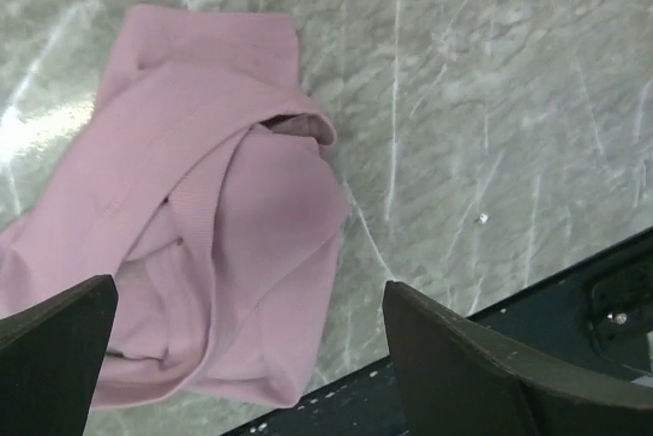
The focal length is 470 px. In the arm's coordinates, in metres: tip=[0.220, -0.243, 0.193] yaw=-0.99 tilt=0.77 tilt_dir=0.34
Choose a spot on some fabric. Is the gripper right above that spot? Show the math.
Fabric: at (195, 192)
Spot straight below the gripper: (210, 237)
Error right in the image: about -0.009 m
Error up in the image: about 0.025 m
Image right, in the arm's axes = (cos(yaw), sin(yaw)) = (cos(-0.99), sin(-0.99)) = (0.549, -0.836)
Image up, in the arm's axes = (-sin(yaw), cos(yaw)) = (0.836, 0.549)
Move = error right * image right + error up * image up = -0.009 * (0.549, -0.836) + 0.025 * (0.836, 0.549) = (0.016, 0.021) m
Target = tip + move = (0.220, -0.243) + (0.016, 0.021) = (0.236, -0.222) m
Length of the move = sqrt(0.016^2 + 0.021^2) = 0.026 m
Lined up (within 0.02 m)? 0.026 >= 0.02, so no
